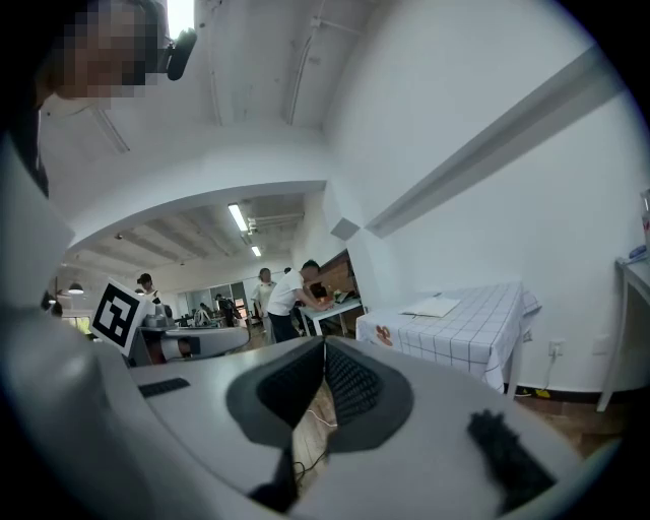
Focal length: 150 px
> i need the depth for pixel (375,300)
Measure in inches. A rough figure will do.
56 in
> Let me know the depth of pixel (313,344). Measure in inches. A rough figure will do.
4 in
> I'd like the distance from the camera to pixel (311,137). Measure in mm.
1649 mm
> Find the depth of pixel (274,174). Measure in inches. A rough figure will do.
55 in
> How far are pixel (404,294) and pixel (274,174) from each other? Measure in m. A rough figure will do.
1.72 m
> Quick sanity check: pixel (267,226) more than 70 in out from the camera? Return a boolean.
true
